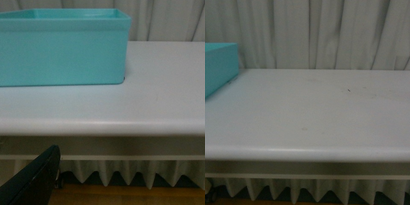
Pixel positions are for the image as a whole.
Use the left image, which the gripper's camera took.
Question: aim check on the bin @ 55,49, tolerance 5cm
Write 1 for yes and 0 for no.
Answer: 0

Question: what's the forward distance to the bin @ 55,49 from the fingertips along the gripper's pointing direction
[cm] A rough figure will do.
Answer: 23cm

